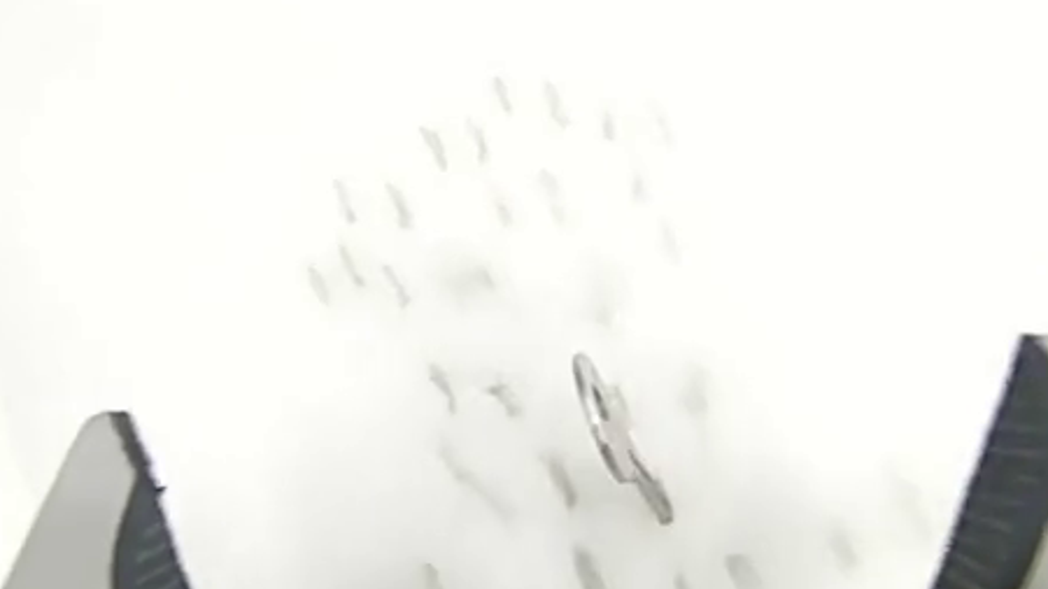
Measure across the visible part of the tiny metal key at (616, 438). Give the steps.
Actual size ~ 2.9 cm
Edges: (579, 355), (653, 518)
Apparent size = sqrt((653 - 579)**2 + (518 - 355)**2) = 179 px
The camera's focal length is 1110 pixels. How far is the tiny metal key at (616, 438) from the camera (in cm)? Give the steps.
Distance from the camera = focal length * actual size / apparent size = 1110 * 2.9 / 179 = 18.0 cm
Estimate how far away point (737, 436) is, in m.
0.178
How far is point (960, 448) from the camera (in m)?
0.179
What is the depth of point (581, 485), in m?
0.176
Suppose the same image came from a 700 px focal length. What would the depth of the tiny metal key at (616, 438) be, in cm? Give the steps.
Distance from the camera = focal length * actual size / apparent size = 700 * 2.9 / 179 = 11.3 cm
